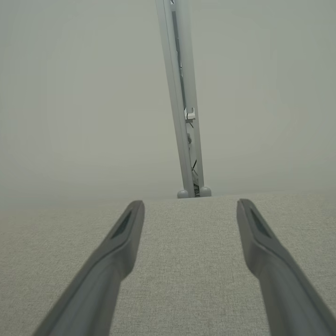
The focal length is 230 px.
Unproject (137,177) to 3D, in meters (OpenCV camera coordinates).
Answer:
(-0.103, 0.034, 0.794)

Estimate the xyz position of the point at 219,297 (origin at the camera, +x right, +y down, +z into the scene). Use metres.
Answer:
(0.058, 0.145, 0.244)

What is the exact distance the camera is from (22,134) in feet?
2.558

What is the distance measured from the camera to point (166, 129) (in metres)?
0.725

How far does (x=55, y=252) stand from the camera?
0.363 meters

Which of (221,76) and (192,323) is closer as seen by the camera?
(192,323)

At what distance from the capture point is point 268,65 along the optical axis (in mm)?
624

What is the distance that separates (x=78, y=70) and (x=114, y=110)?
14.1cm

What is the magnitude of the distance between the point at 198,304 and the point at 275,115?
59.5 cm

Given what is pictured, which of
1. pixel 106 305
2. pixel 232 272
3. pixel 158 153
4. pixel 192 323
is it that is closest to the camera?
pixel 106 305

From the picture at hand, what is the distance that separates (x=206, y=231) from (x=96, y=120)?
0.534m

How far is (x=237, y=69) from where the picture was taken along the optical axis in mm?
641

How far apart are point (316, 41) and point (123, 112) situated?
0.563 m

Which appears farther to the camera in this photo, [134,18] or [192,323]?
[134,18]

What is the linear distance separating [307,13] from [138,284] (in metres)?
0.721

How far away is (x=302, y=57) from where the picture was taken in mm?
602

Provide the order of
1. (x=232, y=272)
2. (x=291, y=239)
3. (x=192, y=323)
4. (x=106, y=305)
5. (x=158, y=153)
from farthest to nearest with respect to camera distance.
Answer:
1. (x=158, y=153)
2. (x=291, y=239)
3. (x=232, y=272)
4. (x=192, y=323)
5. (x=106, y=305)

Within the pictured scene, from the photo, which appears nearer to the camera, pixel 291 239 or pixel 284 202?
pixel 291 239

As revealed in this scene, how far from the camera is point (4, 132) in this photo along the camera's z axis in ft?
2.573

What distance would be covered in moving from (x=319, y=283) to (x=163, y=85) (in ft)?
1.982

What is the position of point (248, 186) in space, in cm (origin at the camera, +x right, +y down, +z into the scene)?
(27.3, 6.4, 75.9)

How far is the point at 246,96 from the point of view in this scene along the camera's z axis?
2.168 ft

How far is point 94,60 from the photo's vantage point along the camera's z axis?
680mm
